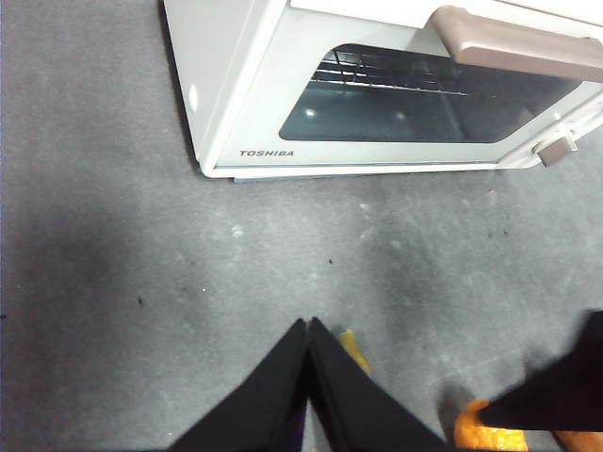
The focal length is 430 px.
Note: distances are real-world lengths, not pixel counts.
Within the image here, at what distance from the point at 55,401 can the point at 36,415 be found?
0.036 ft

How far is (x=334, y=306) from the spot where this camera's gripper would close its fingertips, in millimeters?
215

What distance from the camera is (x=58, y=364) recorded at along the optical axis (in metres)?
0.247

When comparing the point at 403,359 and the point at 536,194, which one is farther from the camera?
the point at 536,194

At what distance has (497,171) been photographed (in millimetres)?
494

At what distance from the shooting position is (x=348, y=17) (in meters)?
0.200

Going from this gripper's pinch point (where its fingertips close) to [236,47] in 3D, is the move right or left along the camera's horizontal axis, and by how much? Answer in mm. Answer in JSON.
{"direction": "left", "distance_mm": 40}

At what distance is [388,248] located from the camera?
1.253 feet

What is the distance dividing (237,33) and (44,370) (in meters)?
0.215

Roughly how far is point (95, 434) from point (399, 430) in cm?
23.3

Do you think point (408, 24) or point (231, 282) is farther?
point (231, 282)

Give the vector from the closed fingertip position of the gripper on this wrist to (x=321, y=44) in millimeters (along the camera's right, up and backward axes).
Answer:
(5, 120, -91)

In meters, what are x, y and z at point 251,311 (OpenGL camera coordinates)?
(-0.041, -0.061, -0.306)

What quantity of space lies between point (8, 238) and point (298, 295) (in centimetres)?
19.2

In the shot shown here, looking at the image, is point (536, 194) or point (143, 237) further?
point (536, 194)

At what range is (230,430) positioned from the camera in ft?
0.235

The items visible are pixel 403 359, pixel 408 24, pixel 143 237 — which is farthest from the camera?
pixel 403 359

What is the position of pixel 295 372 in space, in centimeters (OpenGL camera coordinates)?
(-0.3, -3.2, -9.5)

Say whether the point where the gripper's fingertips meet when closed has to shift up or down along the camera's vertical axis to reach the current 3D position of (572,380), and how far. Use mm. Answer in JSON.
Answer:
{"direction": "down", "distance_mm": 46}

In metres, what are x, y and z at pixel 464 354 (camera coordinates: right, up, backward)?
(0.132, -0.109, -0.367)

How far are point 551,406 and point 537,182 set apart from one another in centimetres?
36.3

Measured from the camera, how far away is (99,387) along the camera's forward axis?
25.0 centimetres

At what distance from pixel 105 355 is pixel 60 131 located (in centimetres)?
16.2

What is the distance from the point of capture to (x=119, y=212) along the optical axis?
29.7 cm

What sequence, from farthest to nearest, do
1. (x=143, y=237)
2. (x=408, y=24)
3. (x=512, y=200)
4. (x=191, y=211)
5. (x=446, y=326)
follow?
(x=512, y=200) > (x=446, y=326) > (x=191, y=211) > (x=143, y=237) > (x=408, y=24)

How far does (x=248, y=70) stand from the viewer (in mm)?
222

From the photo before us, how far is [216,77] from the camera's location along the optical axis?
0.259 meters
